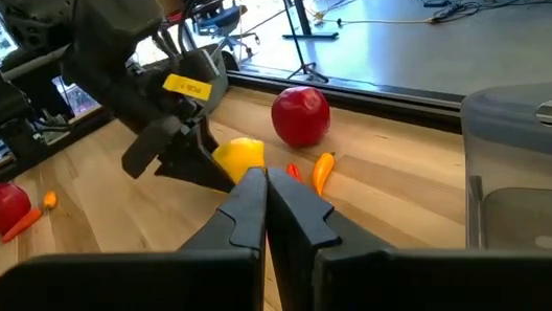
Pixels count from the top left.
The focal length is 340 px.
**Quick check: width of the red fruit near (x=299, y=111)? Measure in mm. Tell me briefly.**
63 millimeters wide.

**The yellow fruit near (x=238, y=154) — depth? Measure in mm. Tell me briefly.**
Looks like 331 millimeters.

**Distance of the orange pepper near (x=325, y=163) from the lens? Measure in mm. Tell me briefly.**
333 millimeters, roughly.

